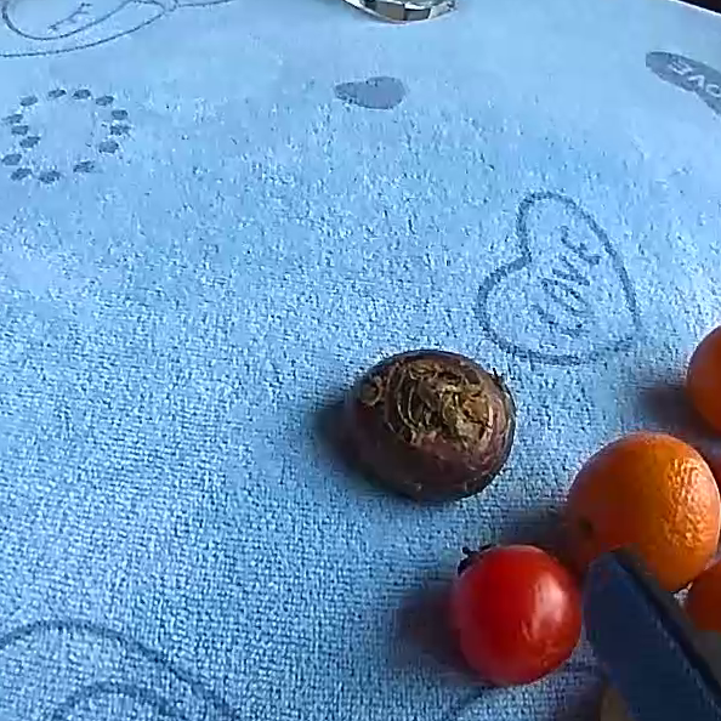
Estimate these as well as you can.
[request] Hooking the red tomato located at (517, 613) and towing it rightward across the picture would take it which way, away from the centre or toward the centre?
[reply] Away from the centre
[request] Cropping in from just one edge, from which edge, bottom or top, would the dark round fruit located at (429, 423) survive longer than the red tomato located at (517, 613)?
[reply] Bottom
